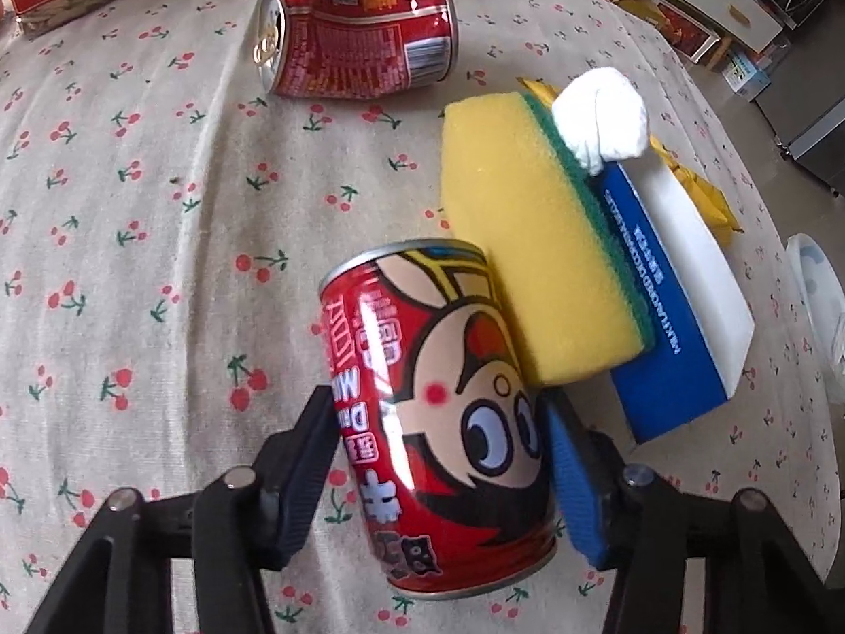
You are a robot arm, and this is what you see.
The red metal can seen at (440, 439) and the cloth seen at (131, 224) are 5 in apart.
Looking through the camera, the cloth seen at (131, 224) is about 5 in away.
Edge to edge, the red metal can seen at (440, 439) spans 2 in.
Seen from the camera, the red metal can seen at (440, 439) lies at a depth of 3 in.
